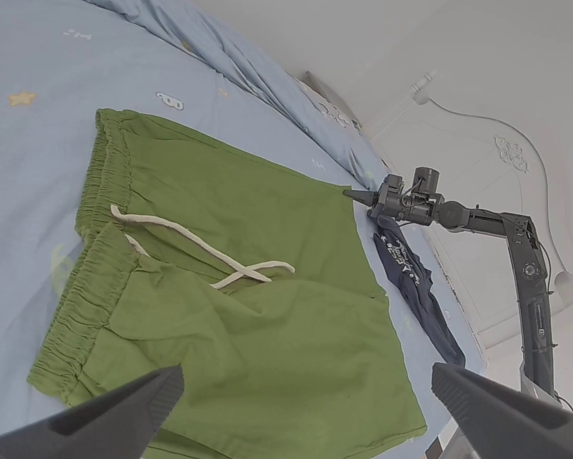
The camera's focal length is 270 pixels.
| measured depth of the spot at pixel (200,168) (centimeters) | 35.3 |
| distance between the spot at pixel (309,309) and the spot at pixel (258,205) (centimeters) | 16.8 |
| the spot at pixel (328,412) depth estimate (centimeters) | 23.2 |
| farther target (the spot at pixel (309,309), the spot at pixel (258,205)) | spot at pixel (258,205) |
